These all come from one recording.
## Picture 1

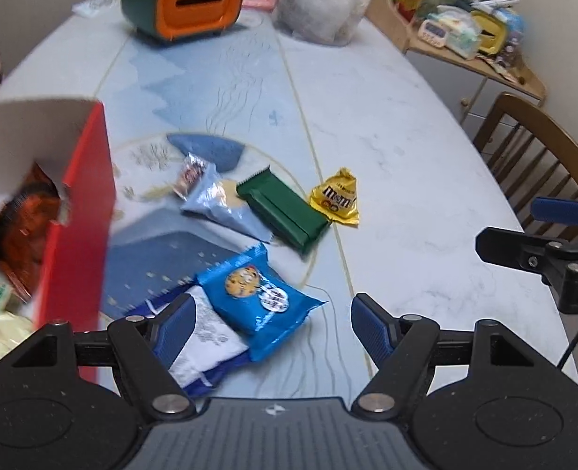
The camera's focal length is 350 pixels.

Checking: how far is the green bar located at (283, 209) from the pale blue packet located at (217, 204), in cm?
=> 6.0
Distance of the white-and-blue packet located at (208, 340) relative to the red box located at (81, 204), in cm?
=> 12.8
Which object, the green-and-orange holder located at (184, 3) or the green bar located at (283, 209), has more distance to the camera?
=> green-and-orange holder
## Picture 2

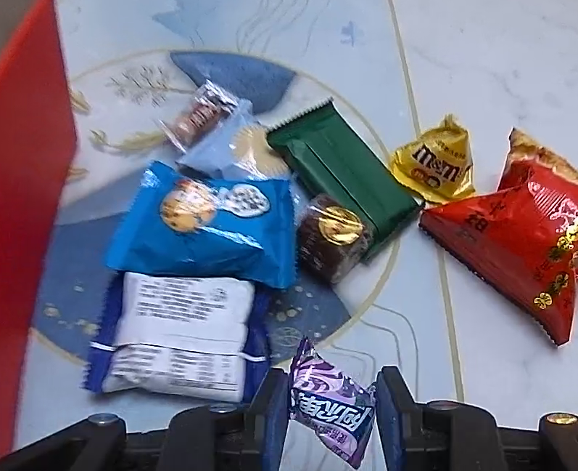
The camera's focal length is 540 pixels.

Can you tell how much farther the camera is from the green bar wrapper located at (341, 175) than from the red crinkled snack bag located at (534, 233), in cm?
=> 4.4
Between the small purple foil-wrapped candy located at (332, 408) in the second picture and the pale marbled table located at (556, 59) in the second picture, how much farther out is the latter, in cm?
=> 31.0
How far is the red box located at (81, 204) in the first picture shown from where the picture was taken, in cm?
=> 19.9
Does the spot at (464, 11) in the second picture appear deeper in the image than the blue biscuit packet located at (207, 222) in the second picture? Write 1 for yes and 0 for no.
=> 1
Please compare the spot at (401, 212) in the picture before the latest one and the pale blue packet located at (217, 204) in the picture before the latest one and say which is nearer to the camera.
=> pale blue packet located at (217, 204) in the picture before the latest one
